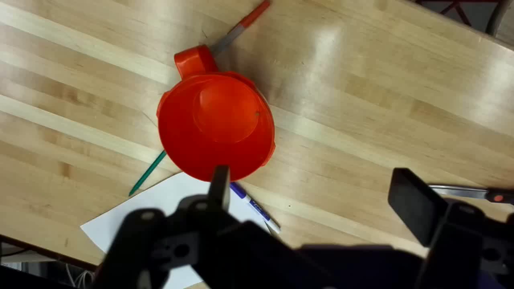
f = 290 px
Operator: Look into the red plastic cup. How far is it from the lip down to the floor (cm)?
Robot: 7.9 cm
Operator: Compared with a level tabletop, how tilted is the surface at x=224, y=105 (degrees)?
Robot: 4 degrees
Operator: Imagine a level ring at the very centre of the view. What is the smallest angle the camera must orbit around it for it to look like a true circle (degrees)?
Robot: 24 degrees
